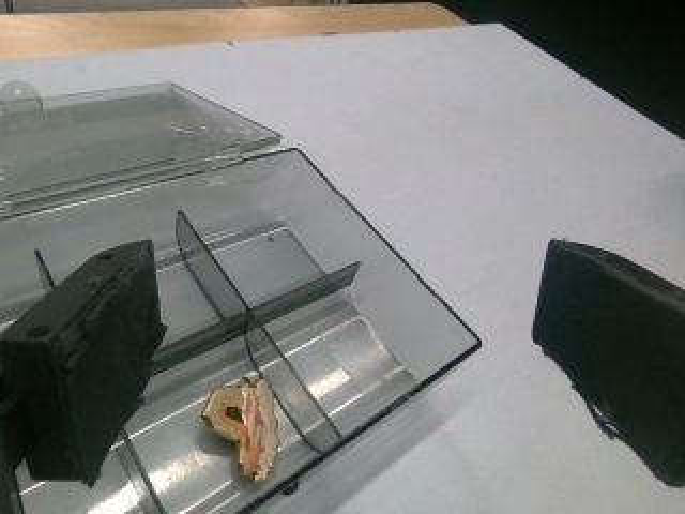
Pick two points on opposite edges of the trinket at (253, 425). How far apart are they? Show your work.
Physical size ≈ 3.1 cm
Edges: (225, 386), (275, 456)
Apparent size = √((275 - 225)² + (456 - 386)²) = 86 px
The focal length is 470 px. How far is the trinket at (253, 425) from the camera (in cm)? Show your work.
Distance = focal length × physical size / apparent size = 470 × 3.1 / 86 = 16.9 cm
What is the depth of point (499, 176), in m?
0.343
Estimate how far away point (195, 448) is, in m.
0.164
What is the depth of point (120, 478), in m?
0.153
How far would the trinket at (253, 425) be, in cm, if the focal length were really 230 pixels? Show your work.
Distance = focal length × physical size / apparent size = 230 × 3.1 / 86 = 8.3 cm
